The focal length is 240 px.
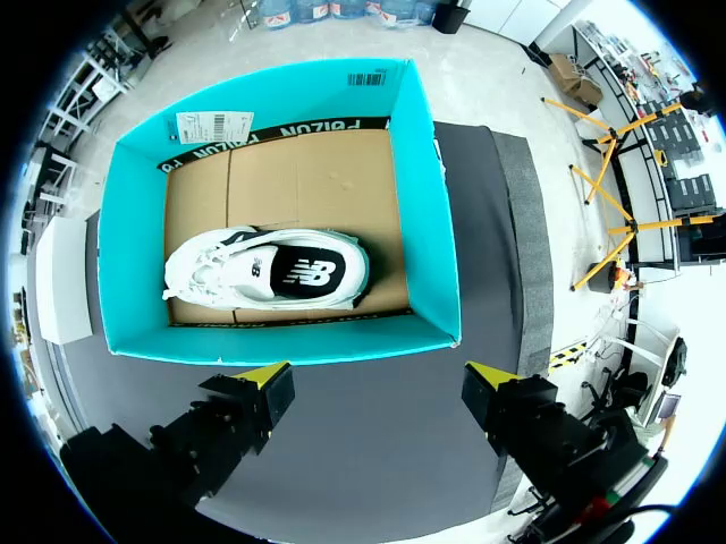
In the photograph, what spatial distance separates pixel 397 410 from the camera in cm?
33.2

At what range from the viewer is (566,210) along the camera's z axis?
1217 millimetres

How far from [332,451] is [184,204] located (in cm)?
48.2

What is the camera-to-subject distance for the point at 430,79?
1.10m

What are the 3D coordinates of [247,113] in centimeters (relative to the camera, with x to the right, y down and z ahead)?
(-16.5, -20.8, 21.2)

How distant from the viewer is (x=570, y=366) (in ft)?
4.13

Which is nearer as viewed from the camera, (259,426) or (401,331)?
(259,426)

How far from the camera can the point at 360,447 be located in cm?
32.7

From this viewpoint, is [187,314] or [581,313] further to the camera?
[581,313]

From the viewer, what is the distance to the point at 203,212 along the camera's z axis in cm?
28.6

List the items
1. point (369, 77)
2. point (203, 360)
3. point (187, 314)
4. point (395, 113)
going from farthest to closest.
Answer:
point (187, 314) > point (395, 113) > point (369, 77) > point (203, 360)

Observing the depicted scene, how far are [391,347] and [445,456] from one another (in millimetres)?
347

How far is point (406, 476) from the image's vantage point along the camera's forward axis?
34.0 centimetres

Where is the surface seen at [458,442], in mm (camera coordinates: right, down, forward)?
(148, 303, 348)

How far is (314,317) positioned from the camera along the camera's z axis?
12.20 inches

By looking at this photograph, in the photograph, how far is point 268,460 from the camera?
1.014 ft

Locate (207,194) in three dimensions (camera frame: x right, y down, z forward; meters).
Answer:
(-0.270, -0.133, 0.285)

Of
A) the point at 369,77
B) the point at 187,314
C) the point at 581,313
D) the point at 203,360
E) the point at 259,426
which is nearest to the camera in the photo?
the point at 259,426

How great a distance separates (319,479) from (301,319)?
327 mm

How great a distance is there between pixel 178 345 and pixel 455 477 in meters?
0.54

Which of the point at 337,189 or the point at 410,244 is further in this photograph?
the point at 337,189

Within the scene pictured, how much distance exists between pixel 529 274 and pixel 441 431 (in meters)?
0.31

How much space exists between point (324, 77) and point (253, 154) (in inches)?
6.88
